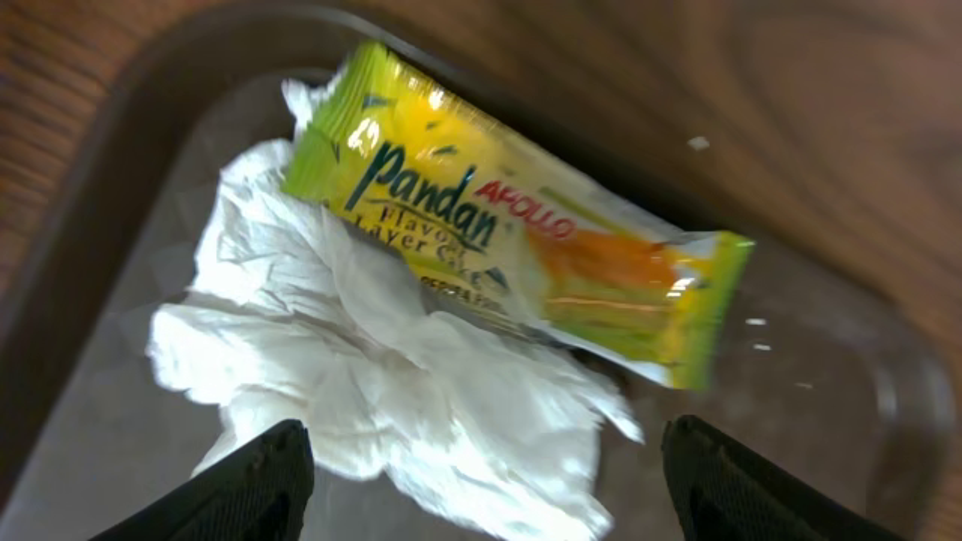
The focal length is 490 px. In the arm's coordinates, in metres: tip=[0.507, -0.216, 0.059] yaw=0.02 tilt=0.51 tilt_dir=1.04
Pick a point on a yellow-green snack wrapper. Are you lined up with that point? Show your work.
Yellow-green snack wrapper: at (511, 226)
Spot straight below the gripper: (444, 399)
Gap right in the picture ≈ 0.023 m
Gap up in the picture ≈ 0.046 m
Picture right, in the arm's axes = (cos(yaw), sin(yaw)) = (cos(0.02), sin(0.02)) = (1.000, 0.020)
Picture up, in the arm's axes = (-sin(yaw), cos(yaw)) = (-0.020, 1.000)
Move = gap right × picture right + gap up × picture up = 0.023 × (1.000, 0.020) + 0.046 × (-0.020, 1.000) = (0.022, 0.046) m
New position = tip + move = (0.507, -0.216) + (0.022, 0.046) = (0.529, -0.170) m
Distance to move = √(0.022² + 0.046²) = 0.051 m
Lined up (within 0.02 m)? 0.051 ≥ 0.02, so no
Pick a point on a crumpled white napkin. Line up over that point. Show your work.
Crumpled white napkin: at (378, 382)
Spot straight below the gripper: (444, 399)
Gap right in the picture ≈ -0.017 m
Gap up in the picture ≈ 0.004 m
Picture right, in the arm's axes = (cos(yaw), sin(yaw)) = (cos(0.02), sin(0.02)) = (1.000, 0.020)
Picture up, in the arm's axes = (-sin(yaw), cos(yaw)) = (-0.020, 1.000)
Move = gap right × picture right + gap up × picture up = -0.017 × (1.000, 0.020) + 0.004 × (-0.020, 1.000) = (-0.017, 0.004) m
New position = tip + move = (0.507, -0.216) + (-0.017, 0.004) = (0.490, -0.212) m
Distance to move = √((-0.017)² + 0.004²) = 0.017 m
Lined up to begin with (within 0.02 m)? 0.017 < 0.02, so yes
